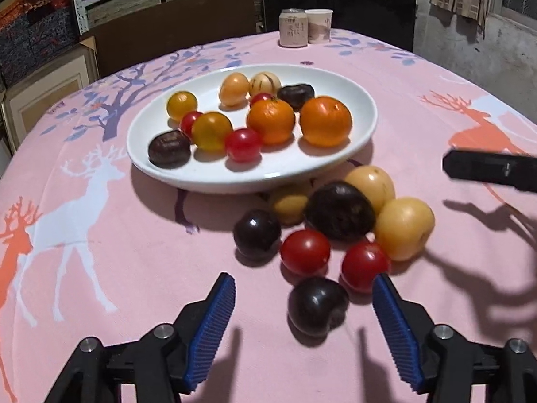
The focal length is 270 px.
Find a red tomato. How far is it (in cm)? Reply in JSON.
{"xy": [305, 251], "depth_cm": 15.5}
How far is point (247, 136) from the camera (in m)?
0.214
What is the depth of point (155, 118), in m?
0.267
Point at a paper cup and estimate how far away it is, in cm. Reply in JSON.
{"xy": [320, 17], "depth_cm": 51.2}
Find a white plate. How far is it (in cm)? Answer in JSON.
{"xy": [300, 155], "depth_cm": 23.8}
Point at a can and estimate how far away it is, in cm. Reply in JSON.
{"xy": [293, 19], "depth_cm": 48.5}
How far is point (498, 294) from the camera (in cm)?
15.1
